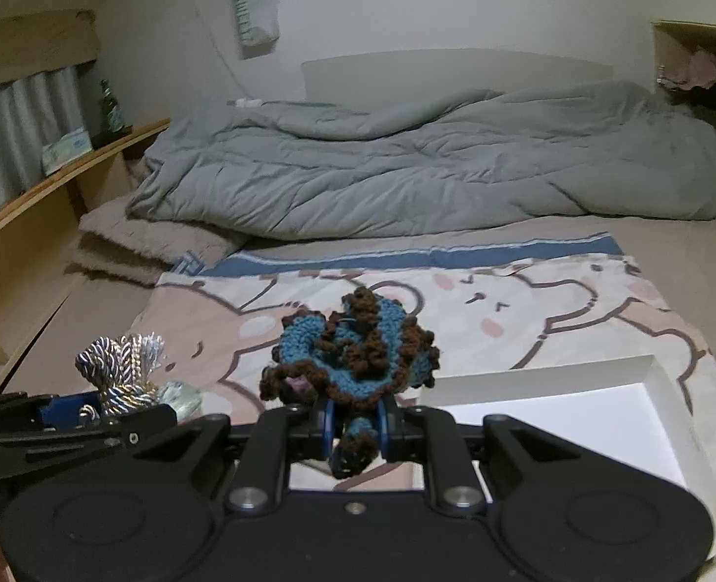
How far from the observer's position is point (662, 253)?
0.59m

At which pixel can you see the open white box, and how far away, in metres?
[547,418], 0.365 metres

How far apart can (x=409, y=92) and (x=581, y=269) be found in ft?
2.83

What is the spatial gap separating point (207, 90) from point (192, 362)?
3.584 feet

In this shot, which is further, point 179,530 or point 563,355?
point 563,355

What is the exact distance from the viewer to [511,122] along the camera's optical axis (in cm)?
91.8

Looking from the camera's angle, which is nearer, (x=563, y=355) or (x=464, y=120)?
(x=563, y=355)

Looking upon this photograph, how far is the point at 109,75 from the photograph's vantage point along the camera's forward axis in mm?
1057

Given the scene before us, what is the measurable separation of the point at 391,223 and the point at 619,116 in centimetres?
86.3

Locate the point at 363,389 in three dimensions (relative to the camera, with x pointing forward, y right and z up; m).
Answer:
(0.119, 0.002, -0.033)

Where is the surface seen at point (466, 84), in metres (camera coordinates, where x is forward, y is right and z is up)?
(1.068, 0.367, 0.707)

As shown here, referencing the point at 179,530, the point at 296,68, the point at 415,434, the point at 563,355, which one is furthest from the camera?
the point at 296,68

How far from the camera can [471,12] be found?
92.5 cm

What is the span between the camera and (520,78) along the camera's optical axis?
103.2 centimetres

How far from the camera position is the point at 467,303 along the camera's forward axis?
56.2 cm

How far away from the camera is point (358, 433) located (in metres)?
0.11

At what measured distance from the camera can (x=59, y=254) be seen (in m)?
0.91

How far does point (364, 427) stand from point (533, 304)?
1.646 feet
